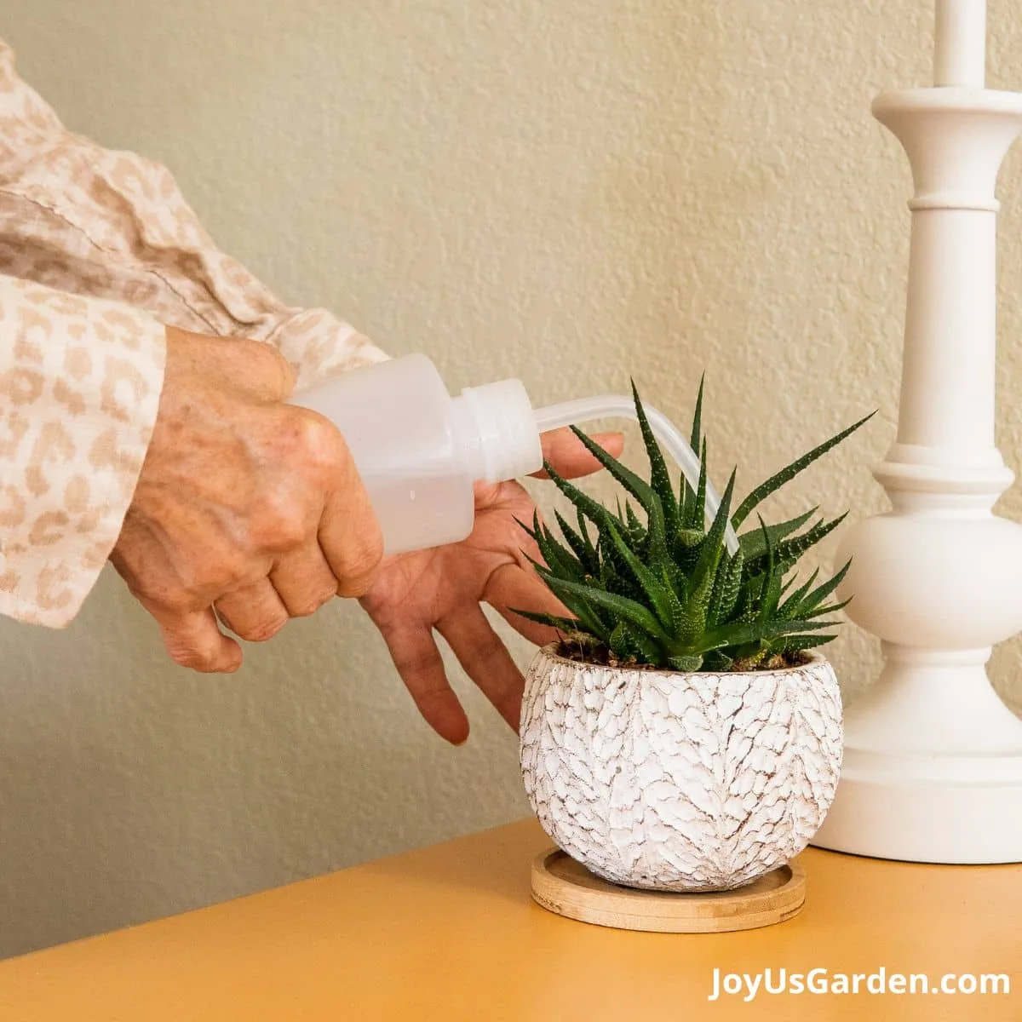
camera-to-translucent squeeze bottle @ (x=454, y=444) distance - 0.698 m
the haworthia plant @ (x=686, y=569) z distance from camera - 0.666 m
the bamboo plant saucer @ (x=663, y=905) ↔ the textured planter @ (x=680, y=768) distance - 0.049 m
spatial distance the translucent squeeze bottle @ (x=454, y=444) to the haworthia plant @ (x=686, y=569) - 0.092 m
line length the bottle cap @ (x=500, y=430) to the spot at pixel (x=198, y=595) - 0.115 m
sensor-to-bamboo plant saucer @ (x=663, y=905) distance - 0.657 m
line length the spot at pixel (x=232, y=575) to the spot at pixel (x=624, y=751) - 0.141 m
